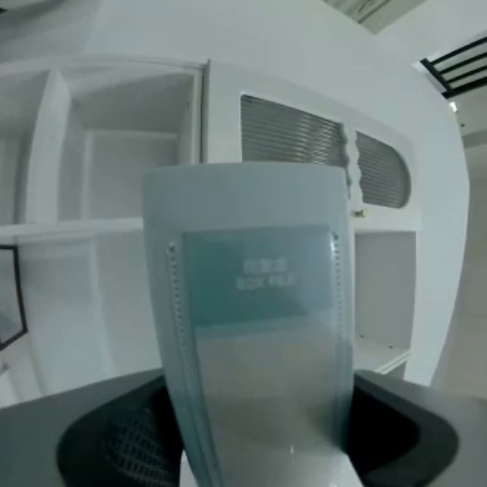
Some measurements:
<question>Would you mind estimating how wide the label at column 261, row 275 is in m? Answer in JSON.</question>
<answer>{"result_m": 0.033}</answer>
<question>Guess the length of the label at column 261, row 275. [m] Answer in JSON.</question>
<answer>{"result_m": 0.052}</answer>
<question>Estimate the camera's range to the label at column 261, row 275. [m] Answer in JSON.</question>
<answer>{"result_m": 0.078}</answer>
